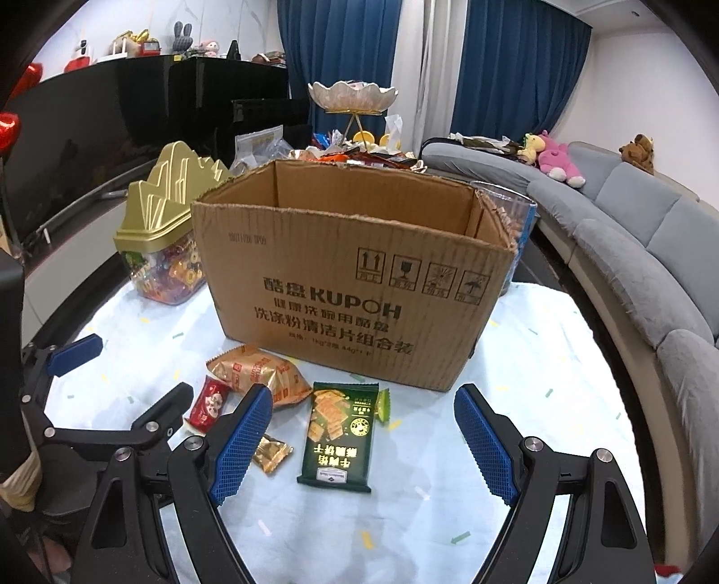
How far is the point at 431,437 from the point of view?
208 millimetres

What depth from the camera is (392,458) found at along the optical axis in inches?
7.62

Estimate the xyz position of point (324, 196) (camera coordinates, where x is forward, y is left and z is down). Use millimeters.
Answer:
(295, 44, -127)

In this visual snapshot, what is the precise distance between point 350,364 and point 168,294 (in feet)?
0.832

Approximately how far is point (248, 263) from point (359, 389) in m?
0.131

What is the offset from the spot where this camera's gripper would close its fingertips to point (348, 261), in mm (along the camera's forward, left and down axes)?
(43, 11, -66)

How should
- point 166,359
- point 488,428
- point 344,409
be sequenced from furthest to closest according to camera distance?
1. point 166,359
2. point 344,409
3. point 488,428

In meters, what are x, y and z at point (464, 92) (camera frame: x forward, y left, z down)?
(1.809, -0.913, -1.961)

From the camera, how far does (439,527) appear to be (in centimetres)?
14.9

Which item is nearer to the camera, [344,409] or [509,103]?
[344,409]

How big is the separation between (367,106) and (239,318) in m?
0.487

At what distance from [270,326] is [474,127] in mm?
2684

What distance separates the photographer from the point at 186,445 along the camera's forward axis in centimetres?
6.6

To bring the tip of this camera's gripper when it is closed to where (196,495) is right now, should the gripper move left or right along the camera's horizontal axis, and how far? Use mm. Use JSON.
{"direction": "left", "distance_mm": 44}

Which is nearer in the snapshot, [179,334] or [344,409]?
[344,409]

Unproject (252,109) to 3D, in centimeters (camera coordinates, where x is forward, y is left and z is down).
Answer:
(135.3, 72.5, -130.4)

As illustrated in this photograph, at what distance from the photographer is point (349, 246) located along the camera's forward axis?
165 millimetres

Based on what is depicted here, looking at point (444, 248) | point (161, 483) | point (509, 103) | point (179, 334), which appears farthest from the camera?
point (509, 103)

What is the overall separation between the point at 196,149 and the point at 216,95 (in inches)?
17.36

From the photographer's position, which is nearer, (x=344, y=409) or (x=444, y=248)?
(x=444, y=248)

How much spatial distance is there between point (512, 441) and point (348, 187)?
28.1cm

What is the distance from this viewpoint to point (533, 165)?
6.016 feet

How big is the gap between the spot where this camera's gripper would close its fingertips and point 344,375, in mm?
126

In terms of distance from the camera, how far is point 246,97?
1603mm

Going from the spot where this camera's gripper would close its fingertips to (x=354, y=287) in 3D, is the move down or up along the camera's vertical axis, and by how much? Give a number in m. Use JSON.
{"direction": "up", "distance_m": 0.051}

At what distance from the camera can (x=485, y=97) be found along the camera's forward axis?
5.907 ft

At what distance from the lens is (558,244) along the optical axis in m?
1.158
